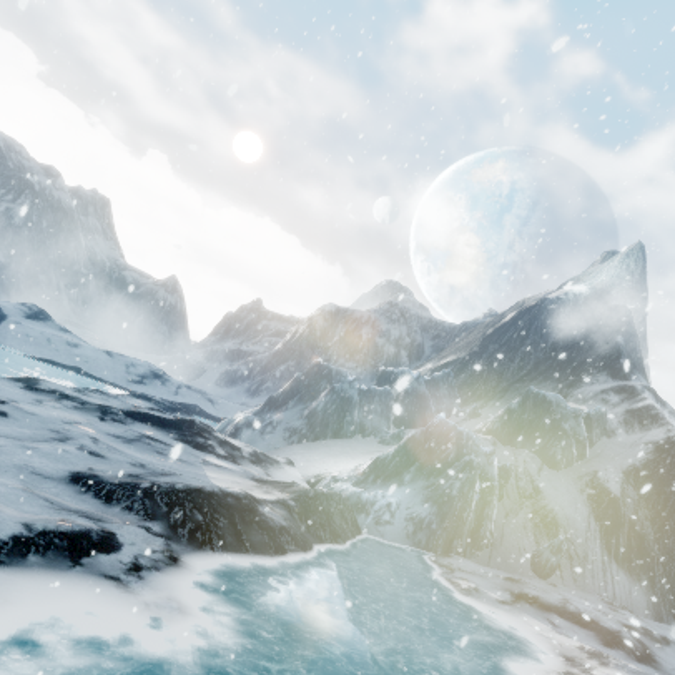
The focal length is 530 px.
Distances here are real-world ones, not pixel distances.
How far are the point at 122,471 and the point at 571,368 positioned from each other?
134ft

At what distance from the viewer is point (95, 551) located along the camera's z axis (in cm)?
928

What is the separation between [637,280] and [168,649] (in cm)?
5990

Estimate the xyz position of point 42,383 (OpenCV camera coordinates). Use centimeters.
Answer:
(-1346, 232, 2619)

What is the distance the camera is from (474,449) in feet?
88.9

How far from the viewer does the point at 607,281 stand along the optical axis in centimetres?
5509

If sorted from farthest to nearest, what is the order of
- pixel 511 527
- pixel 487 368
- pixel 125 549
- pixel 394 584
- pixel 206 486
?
pixel 487 368
pixel 511 527
pixel 394 584
pixel 206 486
pixel 125 549

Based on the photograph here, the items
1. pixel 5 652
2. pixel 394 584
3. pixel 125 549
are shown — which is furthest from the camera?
pixel 394 584

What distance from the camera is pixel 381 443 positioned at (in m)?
36.1

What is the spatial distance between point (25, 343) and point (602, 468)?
163 ft

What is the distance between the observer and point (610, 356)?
4334 centimetres

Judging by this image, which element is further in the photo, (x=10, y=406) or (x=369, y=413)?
(x=369, y=413)

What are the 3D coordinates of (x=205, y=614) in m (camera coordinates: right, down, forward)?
(-2.14, 4.63, 8.77)

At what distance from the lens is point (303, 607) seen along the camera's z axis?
11.1 metres

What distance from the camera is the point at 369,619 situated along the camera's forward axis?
11839 mm

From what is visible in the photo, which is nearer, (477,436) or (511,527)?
(511,527)

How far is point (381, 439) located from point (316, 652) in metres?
27.6

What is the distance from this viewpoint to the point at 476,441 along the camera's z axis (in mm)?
27652

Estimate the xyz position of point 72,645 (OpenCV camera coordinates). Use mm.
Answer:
(-3308, 3944, 6846)

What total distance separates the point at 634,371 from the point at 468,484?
26595 millimetres

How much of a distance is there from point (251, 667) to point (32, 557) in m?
3.74

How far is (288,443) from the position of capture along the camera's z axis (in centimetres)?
3440

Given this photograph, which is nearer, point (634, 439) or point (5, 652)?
point (5, 652)
